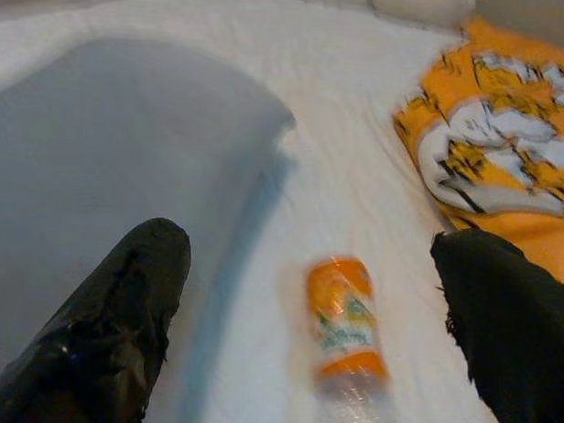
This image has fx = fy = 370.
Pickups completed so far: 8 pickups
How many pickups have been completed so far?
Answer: So far, 8 pickups have been completed.
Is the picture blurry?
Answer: Yes, it is blurry.
Is point (202, 283) located more distant from the camera compared to point (331, 30)?
Answer: no
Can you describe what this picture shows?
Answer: Two dark gripper fingers reach over a pale cloth surface with a small bottle with orange parts, a large smooth gray object on the left and a patterned fabric on the right.
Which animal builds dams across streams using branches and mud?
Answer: The beaver.
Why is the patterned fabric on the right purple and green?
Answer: The patterned fabric is not purple and green; it is mostly orange and white with dark markings.
